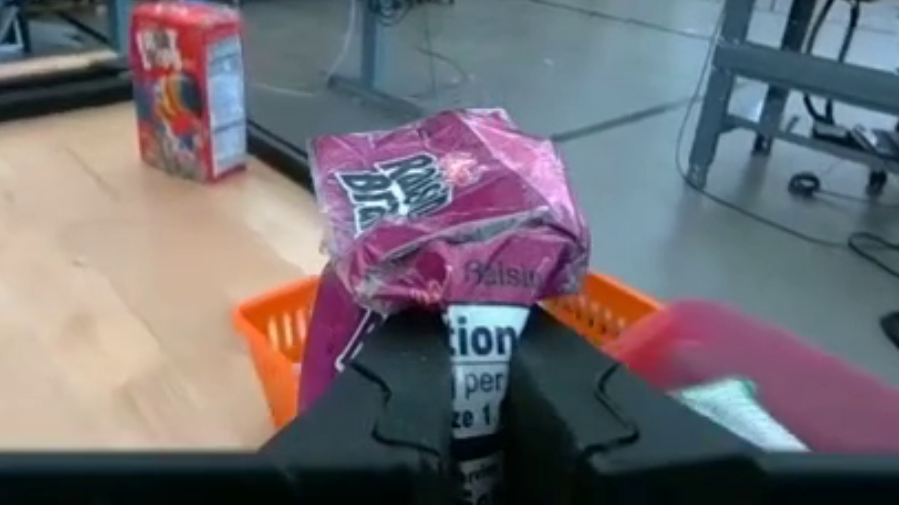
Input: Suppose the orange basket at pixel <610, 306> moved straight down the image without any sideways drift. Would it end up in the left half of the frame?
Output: No
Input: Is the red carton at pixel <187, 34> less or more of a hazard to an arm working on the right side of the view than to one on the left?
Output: Less
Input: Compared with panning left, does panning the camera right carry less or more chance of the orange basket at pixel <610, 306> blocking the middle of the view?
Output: More
